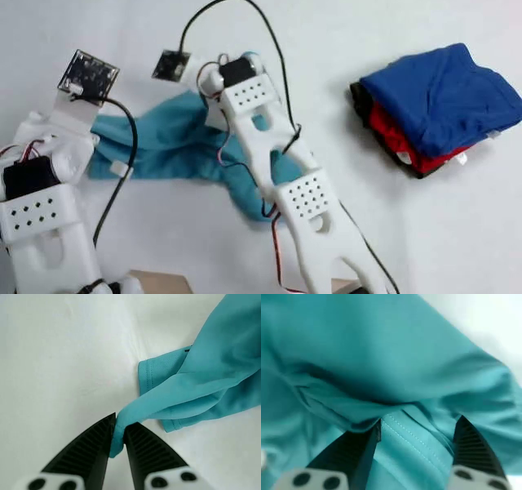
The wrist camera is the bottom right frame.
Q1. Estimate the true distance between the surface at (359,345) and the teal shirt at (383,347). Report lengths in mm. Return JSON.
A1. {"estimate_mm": 15}

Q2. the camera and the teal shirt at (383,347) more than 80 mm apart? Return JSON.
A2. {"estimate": true}

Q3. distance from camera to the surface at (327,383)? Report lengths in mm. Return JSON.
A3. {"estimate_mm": 130}

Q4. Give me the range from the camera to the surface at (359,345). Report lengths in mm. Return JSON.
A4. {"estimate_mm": 120}

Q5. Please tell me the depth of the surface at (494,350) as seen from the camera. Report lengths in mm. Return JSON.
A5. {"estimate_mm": 129}

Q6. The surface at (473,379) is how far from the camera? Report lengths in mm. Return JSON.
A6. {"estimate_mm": 132}

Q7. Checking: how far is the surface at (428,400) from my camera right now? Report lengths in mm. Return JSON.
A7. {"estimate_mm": 139}

